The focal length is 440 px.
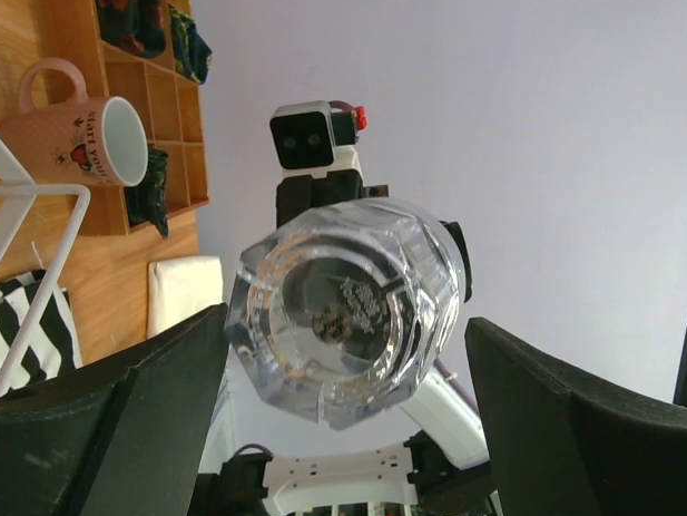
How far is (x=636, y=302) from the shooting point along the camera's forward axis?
811mm

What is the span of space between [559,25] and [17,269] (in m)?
0.815

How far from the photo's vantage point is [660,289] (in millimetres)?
802

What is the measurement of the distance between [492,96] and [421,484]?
0.616 m

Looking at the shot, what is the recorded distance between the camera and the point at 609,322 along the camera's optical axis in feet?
2.699

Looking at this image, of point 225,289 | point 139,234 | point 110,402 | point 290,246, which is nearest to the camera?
point 110,402

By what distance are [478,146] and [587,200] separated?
0.726 ft

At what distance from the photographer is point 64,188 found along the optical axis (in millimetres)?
211

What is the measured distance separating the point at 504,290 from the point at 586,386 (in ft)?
2.558

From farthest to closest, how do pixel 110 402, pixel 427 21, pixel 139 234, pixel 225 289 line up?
pixel 225 289 → pixel 427 21 → pixel 139 234 → pixel 110 402

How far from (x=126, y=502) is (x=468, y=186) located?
76.6 cm

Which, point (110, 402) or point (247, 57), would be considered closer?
point (110, 402)

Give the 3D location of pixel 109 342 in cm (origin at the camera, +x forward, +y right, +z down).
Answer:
(47.2, -25.5, 9.2)

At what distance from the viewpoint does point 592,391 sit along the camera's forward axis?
81 millimetres

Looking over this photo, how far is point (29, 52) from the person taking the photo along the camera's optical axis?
0.366 metres

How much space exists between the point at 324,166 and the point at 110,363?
24.7 cm

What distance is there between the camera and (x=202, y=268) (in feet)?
2.295

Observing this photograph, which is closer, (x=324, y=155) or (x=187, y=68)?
(x=324, y=155)

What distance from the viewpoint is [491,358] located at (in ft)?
0.389

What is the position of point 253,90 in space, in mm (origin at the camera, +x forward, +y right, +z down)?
(755, -156, -289)

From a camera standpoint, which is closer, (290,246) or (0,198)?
(290,246)

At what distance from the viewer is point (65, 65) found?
0.311 m

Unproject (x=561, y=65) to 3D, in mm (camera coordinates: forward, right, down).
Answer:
(723, 367, -324)
